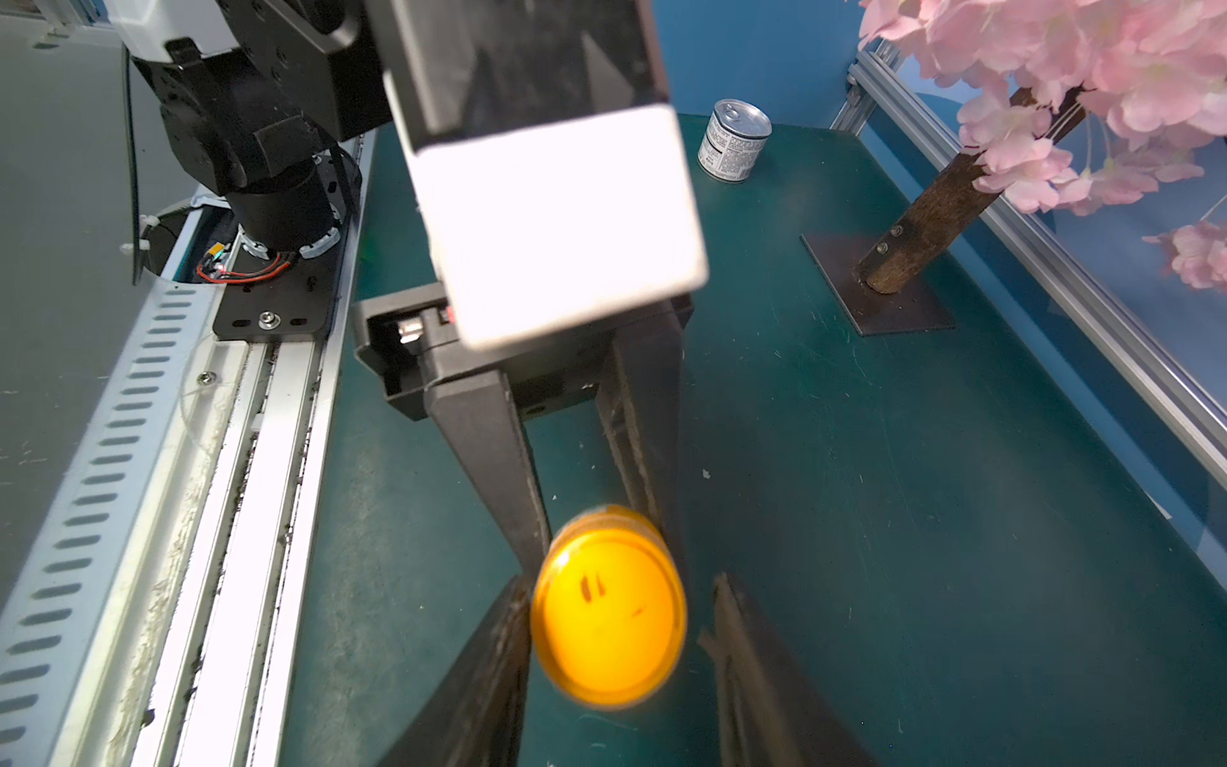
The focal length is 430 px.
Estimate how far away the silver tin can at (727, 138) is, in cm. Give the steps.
True size ≈ 7.1 cm
Edge pixels: (706, 130), (760, 151)
Size in pixels = sqrt((760 - 706)^2 + (151 - 130)^2) = 58 px
Distance = focal length * true size / size in pixels = 430 * 7.1 / 58 = 52.6 cm
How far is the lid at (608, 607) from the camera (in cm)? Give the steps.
True size ≈ 3.2 cm
Edge pixels: (532, 607), (685, 607)
Size in pixels = 685 - 532 = 153 px
Distance = focal length * true size / size in pixels = 430 * 3.2 / 153 = 9.0 cm
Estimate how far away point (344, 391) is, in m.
0.311
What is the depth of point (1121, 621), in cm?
34.8
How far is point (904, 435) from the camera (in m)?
0.401
